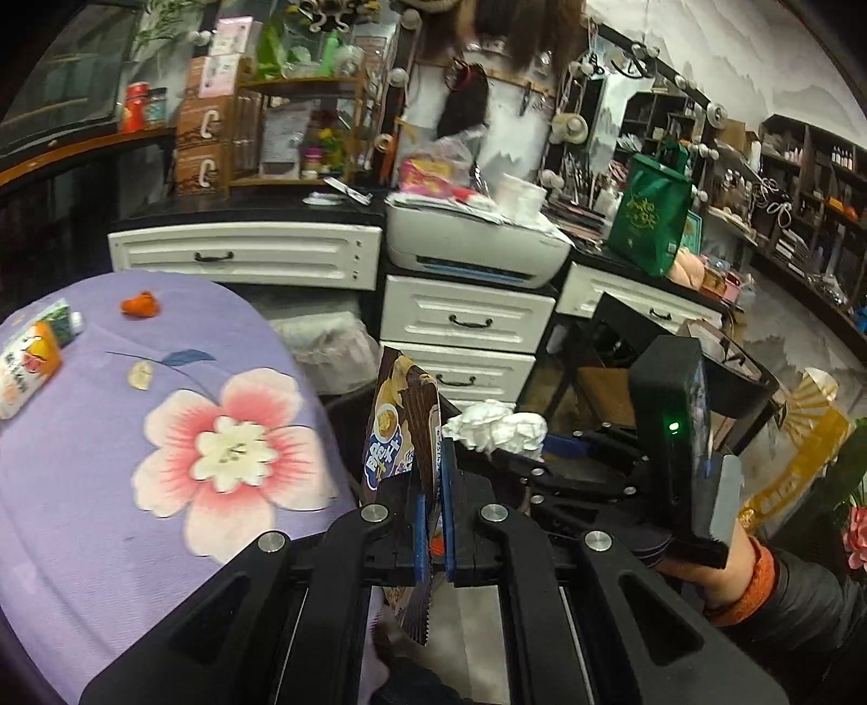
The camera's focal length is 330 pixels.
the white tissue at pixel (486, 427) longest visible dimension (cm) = 7.1
